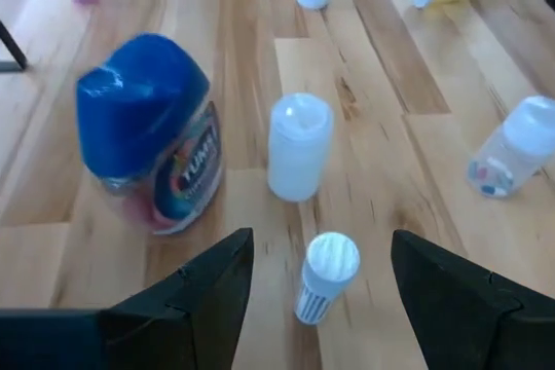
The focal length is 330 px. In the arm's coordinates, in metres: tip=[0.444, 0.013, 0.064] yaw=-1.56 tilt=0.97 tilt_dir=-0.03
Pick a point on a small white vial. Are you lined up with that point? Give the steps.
Small white vial: pixel (322, 276)
Going straight down, the gripper lands at: (328, 252)
Gap right in the picture ≈ -0.002 m
Gap up in the picture ≈ -0.008 m
Picture right, in the arm's axes = (cos(yaw), sin(yaw)) = (cos(-1.56), sin(-1.56)) = (0.011, -1.000)
Picture up, in the arm's axes = (-sin(yaw), cos(yaw)) = (1.000, 0.011)
Move = gap right · picture right + gap up · picture up = -0.002 · (0.011, -1.000) + (-0.008) · (1.000, 0.011) = (-0.008, 0.002) m
Goal = tip + move = (0.444, 0.013) + (-0.008, 0.002) = (0.436, 0.015) m
Length of the move = √((-0.008)² + 0.002²) = 0.008 m
Lined up (within 0.02 m)? 0.008 < 0.02, so yes
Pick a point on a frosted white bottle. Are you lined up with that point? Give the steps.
Frosted white bottle: pixel (297, 146)
Going straight down, the gripper lands at: (328, 252)
Gap right in the picture ≈ -0.009 m
Gap up in the picture ≈ 0.065 m
Picture right, in the arm's axes = (cos(yaw), sin(yaw)) = (cos(-1.56), sin(-1.56)) = (0.011, -1.000)
Picture up, in the arm's axes = (-sin(yaw), cos(yaw)) = (1.000, 0.011)
Move = gap right · picture right + gap up · picture up = -0.009 · (0.011, -1.000) + 0.065 · (1.000, 0.011) = (0.065, 0.010) m
Goal = tip + move = (0.444, 0.013) + (0.065, 0.010) = (0.509, 0.023) m
Length of the move = √(0.065² + 0.010²) = 0.066 m
Lined up (within 0.02 m)? 0.066 ≥ 0.02, so no
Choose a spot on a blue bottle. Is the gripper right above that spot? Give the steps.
Blue bottle: pixel (152, 131)
Going straight down, the gripper lands at: (328, 252)
Gap right in the picture ≈ -0.067 m
Gap up in the picture ≈ 0.045 m
Picture right, in the arm's axes = (cos(yaw), sin(yaw)) = (cos(-1.56), sin(-1.56)) = (0.011, -1.000)
Picture up, in the arm's axes = (-sin(yaw), cos(yaw)) = (1.000, 0.011)
Move = gap right · picture right + gap up · picture up = -0.067 · (0.011, -1.000) + 0.045 · (1.000, 0.011) = (0.044, 0.067) m
Goal = tip + move = (0.444, 0.013) + (0.044, 0.067) = (0.488, 0.080) m
Length of the move = √(0.044² + 0.067²) = 0.080 m
Lined up (within 0.02 m)? 0.080 ≥ 0.02, so no
